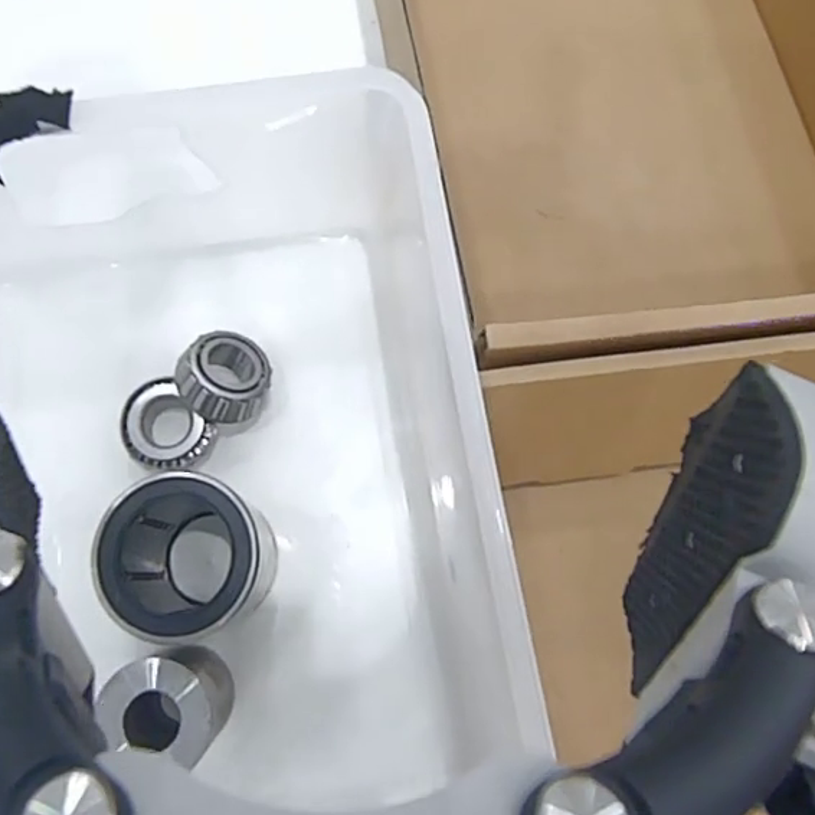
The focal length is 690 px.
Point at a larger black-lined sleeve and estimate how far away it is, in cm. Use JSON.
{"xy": [186, 555], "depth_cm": 22.1}
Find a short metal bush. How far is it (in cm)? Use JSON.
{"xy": [157, 713], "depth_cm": 21.0}
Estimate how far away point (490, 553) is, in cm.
18.2
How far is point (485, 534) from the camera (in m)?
0.18
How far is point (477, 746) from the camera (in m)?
0.23
